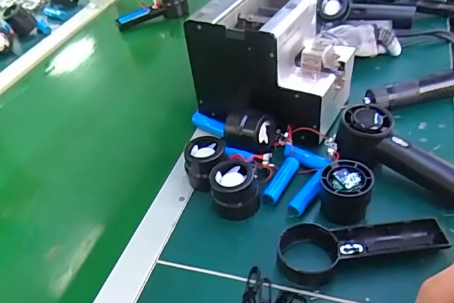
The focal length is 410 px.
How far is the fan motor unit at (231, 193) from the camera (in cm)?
46.0
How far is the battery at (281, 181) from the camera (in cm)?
48.2
